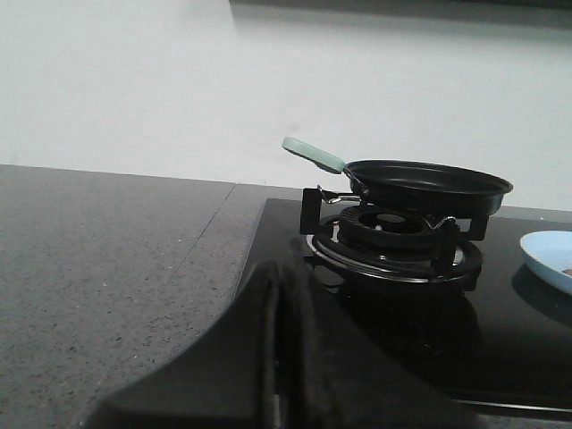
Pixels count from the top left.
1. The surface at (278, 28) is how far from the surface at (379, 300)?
48.2 centimeters
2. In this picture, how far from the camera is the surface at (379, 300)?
36.7 centimeters
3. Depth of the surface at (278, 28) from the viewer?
68.7 centimeters
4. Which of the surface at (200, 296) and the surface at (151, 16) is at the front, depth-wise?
the surface at (200, 296)
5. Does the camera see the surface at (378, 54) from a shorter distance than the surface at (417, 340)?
no
